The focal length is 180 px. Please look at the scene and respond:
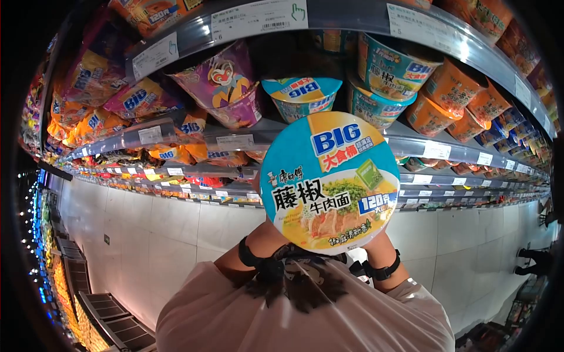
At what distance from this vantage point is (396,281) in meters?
0.299

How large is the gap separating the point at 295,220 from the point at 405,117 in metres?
0.337

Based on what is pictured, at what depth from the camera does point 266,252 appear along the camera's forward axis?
31.4cm

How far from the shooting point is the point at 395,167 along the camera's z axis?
172 millimetres

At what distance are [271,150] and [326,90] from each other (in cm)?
16.8

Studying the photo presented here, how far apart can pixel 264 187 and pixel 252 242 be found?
0.188m

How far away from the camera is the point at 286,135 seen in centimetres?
17.6

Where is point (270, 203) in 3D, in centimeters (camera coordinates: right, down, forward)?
(-1.9, 2.5, 17.5)

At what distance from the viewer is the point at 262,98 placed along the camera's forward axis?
0.343 meters

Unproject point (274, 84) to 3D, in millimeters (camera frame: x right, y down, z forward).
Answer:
(-28, -164, 283)

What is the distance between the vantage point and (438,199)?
3.448 feet

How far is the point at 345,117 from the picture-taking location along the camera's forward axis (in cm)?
17.5

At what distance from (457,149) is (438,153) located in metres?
0.074

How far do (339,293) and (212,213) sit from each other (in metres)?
1.555

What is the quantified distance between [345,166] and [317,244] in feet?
0.276

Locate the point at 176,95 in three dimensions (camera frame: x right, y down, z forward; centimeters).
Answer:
(-22.1, -16.1, 27.1)

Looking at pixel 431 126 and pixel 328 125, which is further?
pixel 431 126

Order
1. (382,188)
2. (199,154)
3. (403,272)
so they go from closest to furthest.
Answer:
(382,188)
(403,272)
(199,154)

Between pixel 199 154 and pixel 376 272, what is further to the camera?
pixel 199 154

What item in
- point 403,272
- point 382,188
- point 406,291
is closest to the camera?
point 382,188

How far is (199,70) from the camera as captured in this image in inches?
7.22

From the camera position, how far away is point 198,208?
1577 millimetres

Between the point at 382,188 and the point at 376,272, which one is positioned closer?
the point at 382,188
